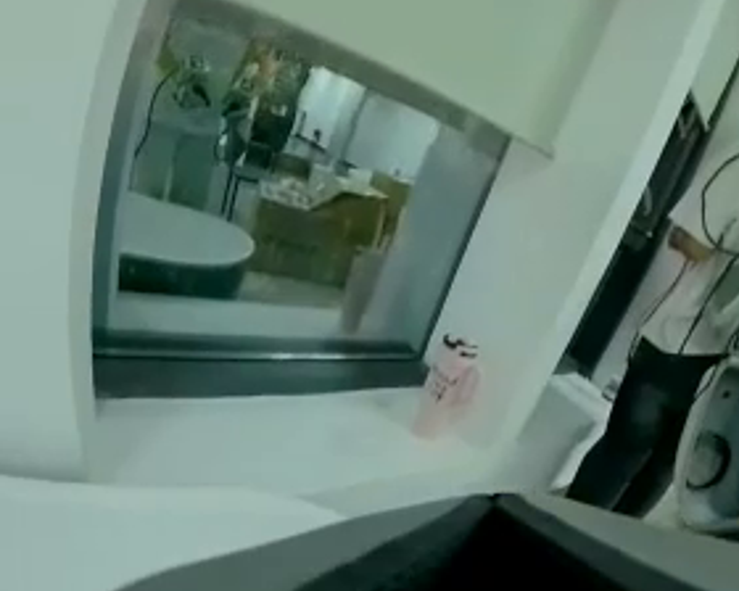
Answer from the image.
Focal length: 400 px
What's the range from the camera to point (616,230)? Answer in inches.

27.3

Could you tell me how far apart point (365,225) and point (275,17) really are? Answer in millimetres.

535

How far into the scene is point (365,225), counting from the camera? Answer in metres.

0.986

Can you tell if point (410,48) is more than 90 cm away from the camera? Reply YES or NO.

NO.

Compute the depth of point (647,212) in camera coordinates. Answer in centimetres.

122.4

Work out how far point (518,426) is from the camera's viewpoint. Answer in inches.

33.8

